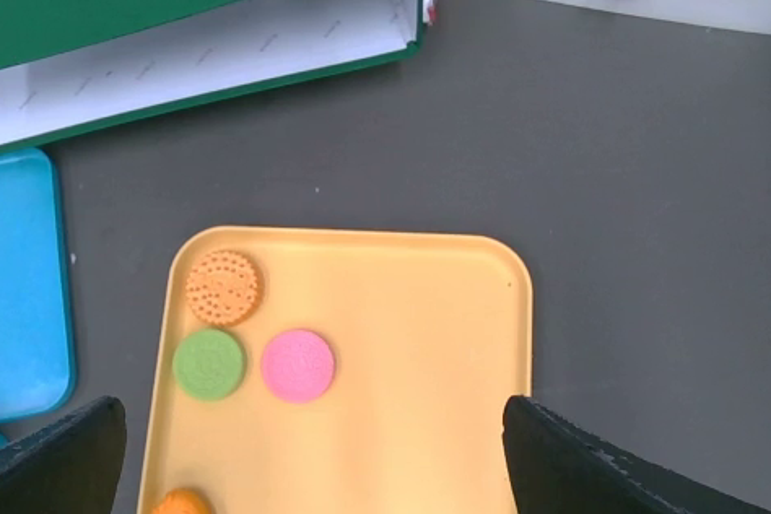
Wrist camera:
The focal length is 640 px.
Operator: Estimate the distance between the camera and the pink round seen at [298, 366]. Give it in cm.
Robot: Maybe 38.5 cm.
Operator: distance from camera to the yellow tray? Give it in cm.
Robot: Roughly 36.8 cm.
Operator: How wide must the gripper open to fit around the pink round seen at [298, 366]? Give it in cm.
Robot: About 4.4 cm across.
Operator: Planning a pinch grasp on the dotted orange round seen at [222, 287]: how wide is it? Give it in cm.
Robot: 4.8 cm wide.
Operator: What distance separates the yellow tray seen at [363, 501] from the pink round seen at [298, 366]? Give it in cm.
Robot: Just about 8.7 cm.
Operator: Do you know how wide the green round seen at [210, 358] is? Give it in cm.
Robot: Looks like 4.2 cm.
